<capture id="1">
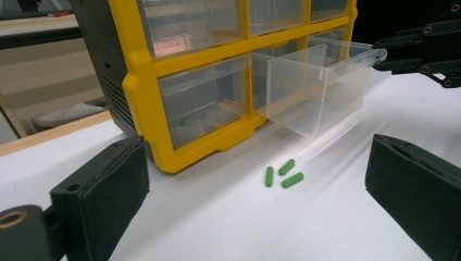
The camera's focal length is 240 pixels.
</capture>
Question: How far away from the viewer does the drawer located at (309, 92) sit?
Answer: about 237 millimeters

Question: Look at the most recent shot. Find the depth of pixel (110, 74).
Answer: about 242 millimeters

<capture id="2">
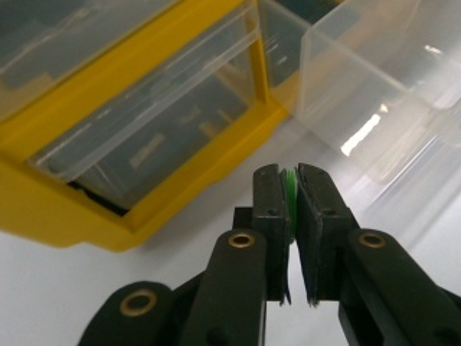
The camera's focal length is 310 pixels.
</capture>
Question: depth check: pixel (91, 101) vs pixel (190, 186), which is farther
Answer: pixel (190, 186)

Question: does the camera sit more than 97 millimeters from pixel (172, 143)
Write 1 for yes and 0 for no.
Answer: 1

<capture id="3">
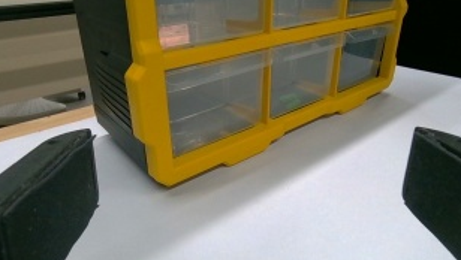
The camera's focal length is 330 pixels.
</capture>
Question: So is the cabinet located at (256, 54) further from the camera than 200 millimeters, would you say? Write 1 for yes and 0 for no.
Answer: 1

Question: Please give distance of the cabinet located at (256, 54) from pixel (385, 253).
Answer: about 188 millimeters

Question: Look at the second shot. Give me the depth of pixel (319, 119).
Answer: about 180 millimeters

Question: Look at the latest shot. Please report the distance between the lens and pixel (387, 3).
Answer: about 431 millimeters

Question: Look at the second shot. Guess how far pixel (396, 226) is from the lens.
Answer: about 188 millimeters

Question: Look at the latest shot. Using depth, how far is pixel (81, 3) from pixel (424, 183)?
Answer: about 307 millimeters

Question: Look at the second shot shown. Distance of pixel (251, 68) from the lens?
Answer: about 187 millimeters

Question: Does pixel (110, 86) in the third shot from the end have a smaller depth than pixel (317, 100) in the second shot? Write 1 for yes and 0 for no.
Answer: 0

